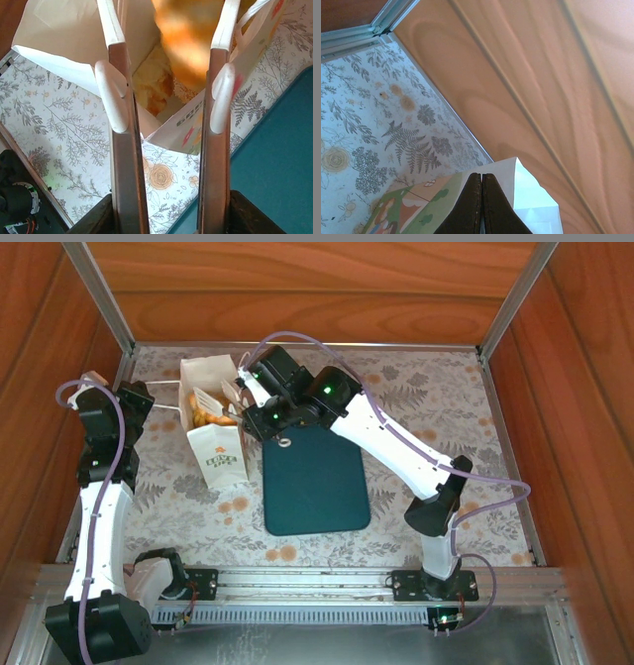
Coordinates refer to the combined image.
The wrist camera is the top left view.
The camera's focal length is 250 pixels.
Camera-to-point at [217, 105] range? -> 8.0 cm.
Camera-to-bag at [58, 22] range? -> 17.7 cm.
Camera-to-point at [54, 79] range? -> 47.3 cm.
